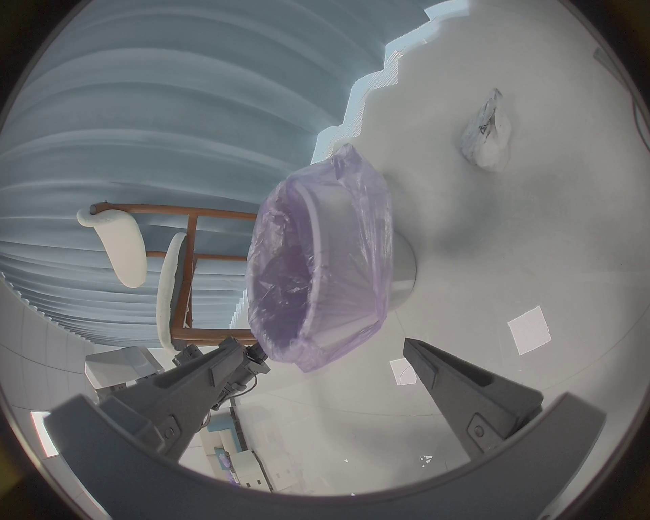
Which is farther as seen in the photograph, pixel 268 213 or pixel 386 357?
pixel 386 357

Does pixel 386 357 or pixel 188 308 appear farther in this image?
pixel 188 308

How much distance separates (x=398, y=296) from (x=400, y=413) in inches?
9.92

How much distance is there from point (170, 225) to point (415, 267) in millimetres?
844

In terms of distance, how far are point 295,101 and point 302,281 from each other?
48.3 cm

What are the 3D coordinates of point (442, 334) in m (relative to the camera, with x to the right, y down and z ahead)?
(0.201, 0.125, 0.252)

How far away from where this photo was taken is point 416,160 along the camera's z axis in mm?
306

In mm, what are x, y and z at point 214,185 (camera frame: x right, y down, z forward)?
(-388, -268, 531)

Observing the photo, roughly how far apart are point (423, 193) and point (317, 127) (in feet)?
1.397

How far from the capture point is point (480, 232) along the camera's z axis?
21.1cm

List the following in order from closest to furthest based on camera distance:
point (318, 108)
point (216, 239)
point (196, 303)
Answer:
1. point (318, 108)
2. point (216, 239)
3. point (196, 303)

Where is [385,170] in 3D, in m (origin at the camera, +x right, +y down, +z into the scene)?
(0.143, -0.213, 0.374)

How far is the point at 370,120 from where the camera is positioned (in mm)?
403

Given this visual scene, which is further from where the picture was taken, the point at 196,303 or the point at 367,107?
the point at 196,303

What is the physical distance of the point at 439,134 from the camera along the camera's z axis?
25.5cm

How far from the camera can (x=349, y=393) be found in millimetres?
398

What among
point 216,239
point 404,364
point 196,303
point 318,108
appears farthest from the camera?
point 196,303

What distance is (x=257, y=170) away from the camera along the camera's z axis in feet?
1.922

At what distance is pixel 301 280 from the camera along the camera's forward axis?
0.260 m

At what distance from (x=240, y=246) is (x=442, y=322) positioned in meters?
0.882

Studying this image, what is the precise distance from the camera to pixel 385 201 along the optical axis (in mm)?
153

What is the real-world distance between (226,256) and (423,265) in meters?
0.870

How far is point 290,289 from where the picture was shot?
262mm
